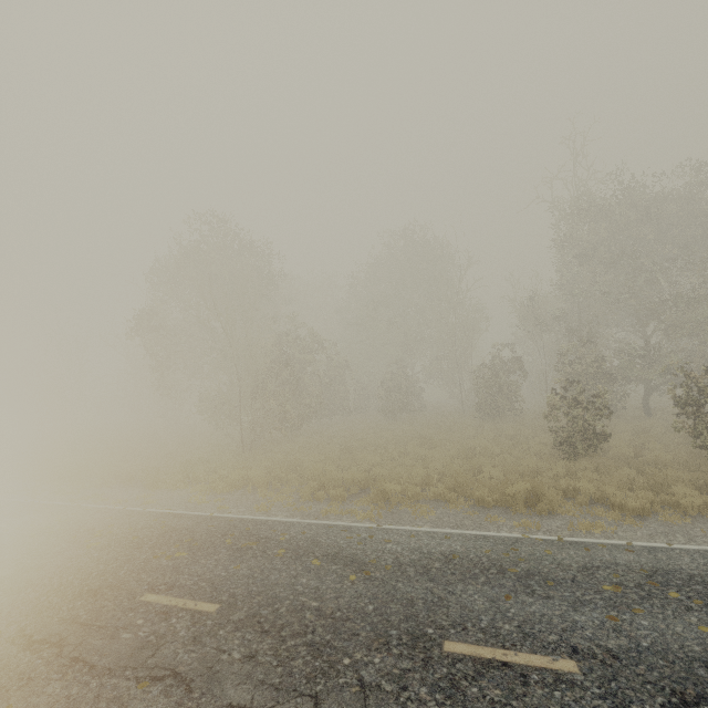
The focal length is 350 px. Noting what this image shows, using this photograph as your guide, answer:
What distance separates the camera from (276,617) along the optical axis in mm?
5281

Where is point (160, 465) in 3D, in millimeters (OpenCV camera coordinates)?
(-9057, 5216, 16609)

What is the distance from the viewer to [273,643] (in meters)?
4.79

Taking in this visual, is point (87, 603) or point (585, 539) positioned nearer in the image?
point (87, 603)

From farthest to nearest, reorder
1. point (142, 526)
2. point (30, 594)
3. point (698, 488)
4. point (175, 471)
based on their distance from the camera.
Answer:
point (175, 471)
point (698, 488)
point (142, 526)
point (30, 594)

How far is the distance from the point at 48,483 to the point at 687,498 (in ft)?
71.6

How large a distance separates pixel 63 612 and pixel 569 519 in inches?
406

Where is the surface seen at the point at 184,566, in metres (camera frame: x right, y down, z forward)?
(-3.33, 4.18, 6.95)

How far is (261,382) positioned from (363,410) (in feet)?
40.4

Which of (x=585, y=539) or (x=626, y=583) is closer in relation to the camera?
(x=626, y=583)

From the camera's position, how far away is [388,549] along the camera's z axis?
23.7 feet

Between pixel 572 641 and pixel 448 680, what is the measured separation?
1.76 metres

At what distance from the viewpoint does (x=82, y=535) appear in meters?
8.78

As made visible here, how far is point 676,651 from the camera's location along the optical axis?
13.9 feet

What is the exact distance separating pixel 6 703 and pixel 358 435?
16.7 metres

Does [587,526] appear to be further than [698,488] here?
No

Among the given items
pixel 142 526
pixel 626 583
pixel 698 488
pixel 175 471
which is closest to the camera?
pixel 626 583

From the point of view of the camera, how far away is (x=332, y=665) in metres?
4.36

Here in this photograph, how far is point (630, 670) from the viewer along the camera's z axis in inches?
158

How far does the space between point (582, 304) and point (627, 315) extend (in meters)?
2.82

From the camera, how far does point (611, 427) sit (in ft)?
55.9

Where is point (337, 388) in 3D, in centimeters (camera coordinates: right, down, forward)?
(-121, 262, 2666)
